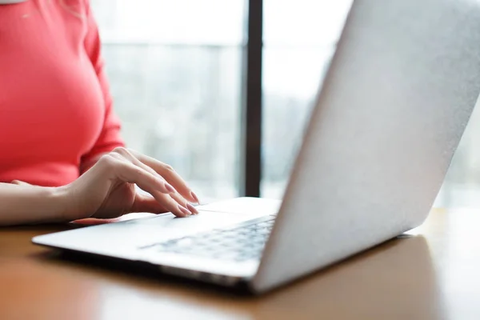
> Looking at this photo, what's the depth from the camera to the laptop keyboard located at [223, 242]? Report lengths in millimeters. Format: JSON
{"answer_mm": 838}
